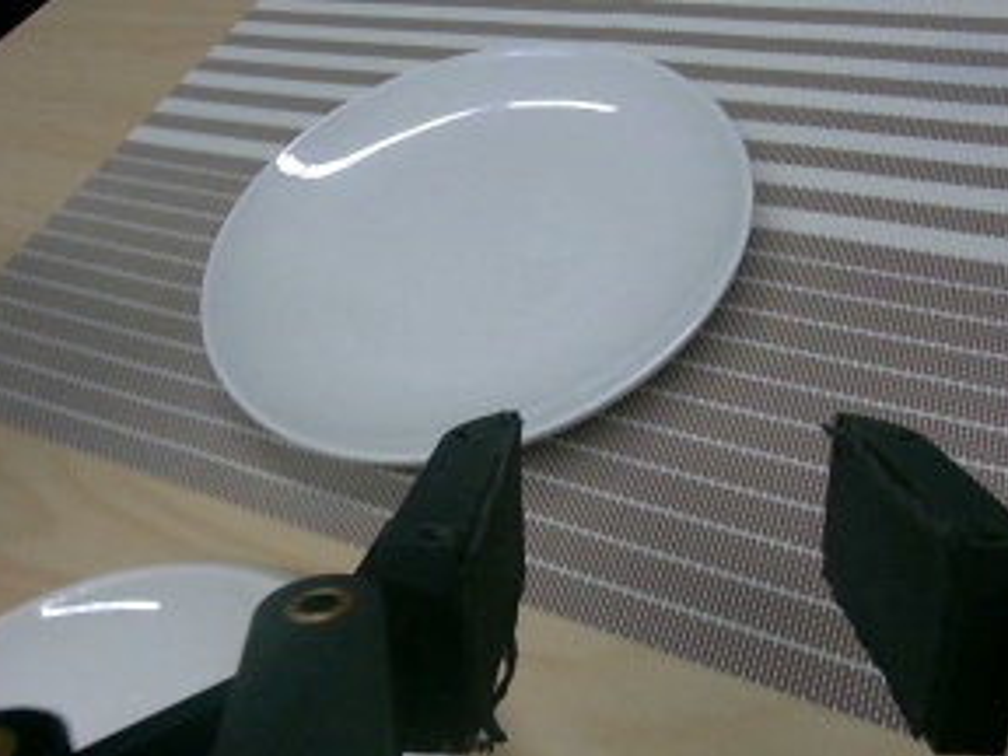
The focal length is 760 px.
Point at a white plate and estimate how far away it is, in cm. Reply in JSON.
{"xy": [474, 253], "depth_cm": 28.3}
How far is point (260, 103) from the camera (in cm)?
37.2
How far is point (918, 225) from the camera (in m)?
0.258
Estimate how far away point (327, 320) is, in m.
0.277
